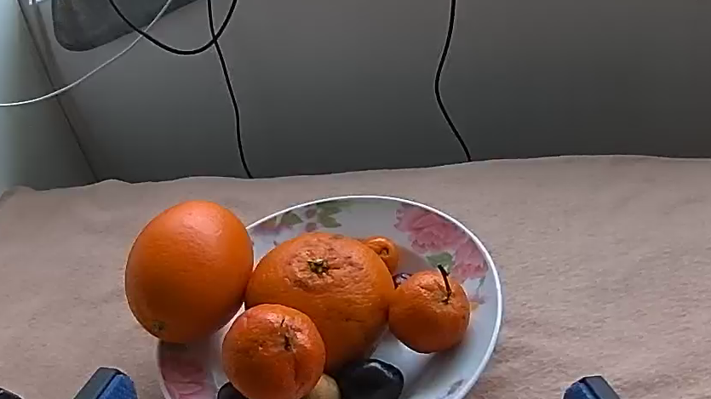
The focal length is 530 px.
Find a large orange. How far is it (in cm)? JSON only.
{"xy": [187, 269], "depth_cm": 23.5}
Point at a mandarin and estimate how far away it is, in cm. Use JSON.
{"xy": [272, 354], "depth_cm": 19.5}
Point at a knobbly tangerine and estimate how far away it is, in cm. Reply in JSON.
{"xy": [330, 293], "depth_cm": 23.3}
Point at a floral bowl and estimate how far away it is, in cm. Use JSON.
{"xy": [462, 365], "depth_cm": 22.3}
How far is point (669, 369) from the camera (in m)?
0.22
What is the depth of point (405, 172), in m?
0.40
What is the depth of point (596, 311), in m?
0.26
